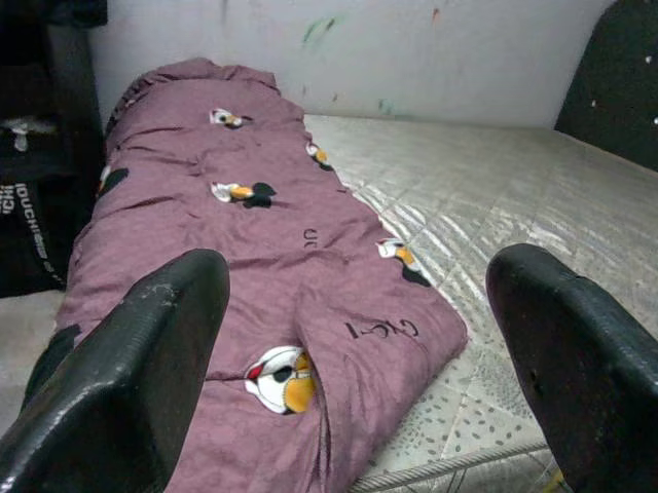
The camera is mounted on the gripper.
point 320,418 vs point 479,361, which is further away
Point 479,361.

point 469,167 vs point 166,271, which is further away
Point 469,167.

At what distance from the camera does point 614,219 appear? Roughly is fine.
1.04 metres.

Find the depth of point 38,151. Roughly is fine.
1.04 metres.

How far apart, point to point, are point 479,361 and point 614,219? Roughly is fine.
0.74 metres.

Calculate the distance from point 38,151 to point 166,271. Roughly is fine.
1.21 metres.

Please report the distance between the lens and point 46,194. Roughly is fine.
1.02 metres.

